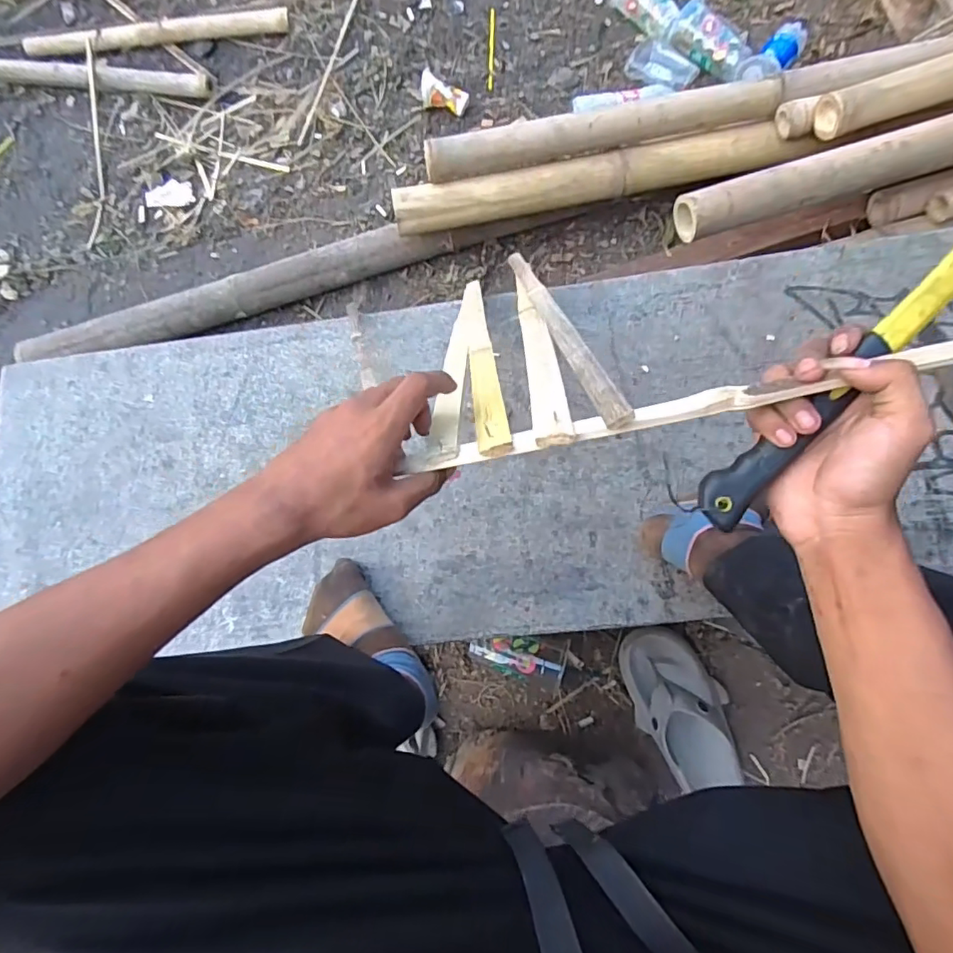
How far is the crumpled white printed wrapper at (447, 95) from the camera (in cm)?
109.1
